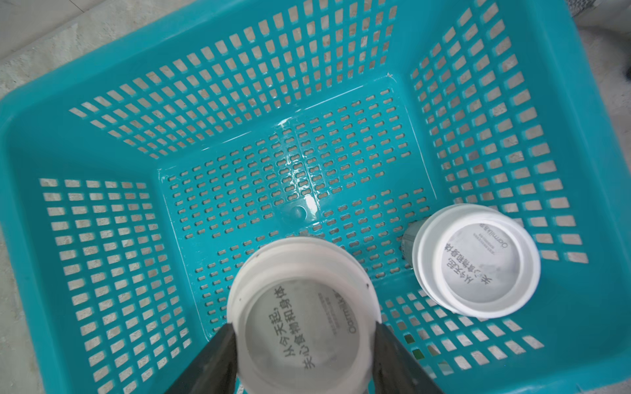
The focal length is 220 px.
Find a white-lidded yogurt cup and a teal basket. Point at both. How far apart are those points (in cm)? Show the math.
White-lidded yogurt cup: pixel (305, 315), depth ≈ 8.7 cm
Teal basket: pixel (259, 122), depth ≈ 22.3 cm
Gap in the image plane ≈ 12.9 cm
Depth gap = 22.3 - 8.7 = 13.6 cm
Total distance = sqrt(gap in the image plane^2 + depth gap^2) = sqrt(12.9^2 + 13.6^2) = 18.7 cm
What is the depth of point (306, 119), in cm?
22.5
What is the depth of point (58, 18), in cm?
26.2
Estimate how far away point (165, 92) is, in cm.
16.8
